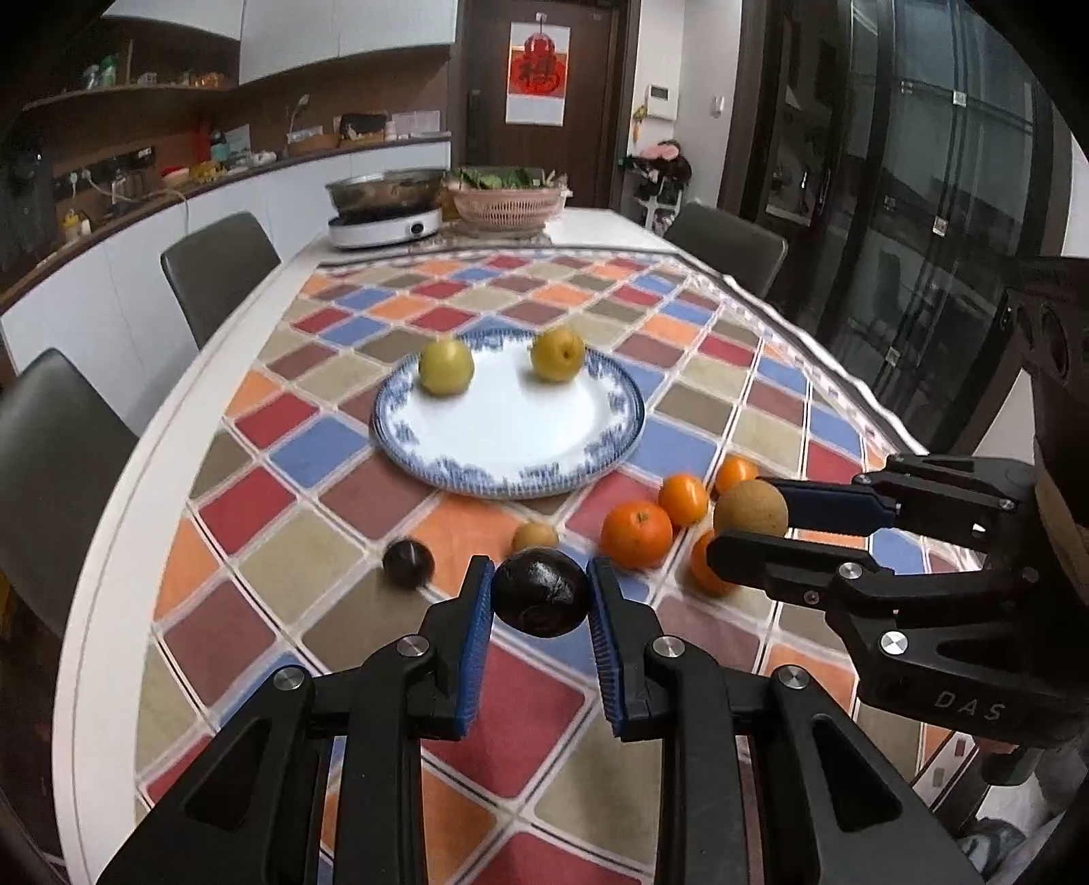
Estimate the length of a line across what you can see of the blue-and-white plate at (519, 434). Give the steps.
Actual span ~ 21.5 cm
Edge pixels: (373, 413), (644, 413)
Span in pixels = 644 - 373 = 271 px
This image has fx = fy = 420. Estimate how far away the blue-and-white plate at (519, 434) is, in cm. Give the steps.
Distance from the camera = focal length * actual span / span in pixels = 420 * 21.5 / 271 = 33.3 cm
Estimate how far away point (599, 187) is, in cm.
210.2
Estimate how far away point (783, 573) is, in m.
0.10
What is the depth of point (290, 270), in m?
0.65
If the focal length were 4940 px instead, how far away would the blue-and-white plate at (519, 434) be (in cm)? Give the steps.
Distance from the camera = focal length * actual span / span in pixels = 4940 * 21.5 / 271 = 391.9 cm
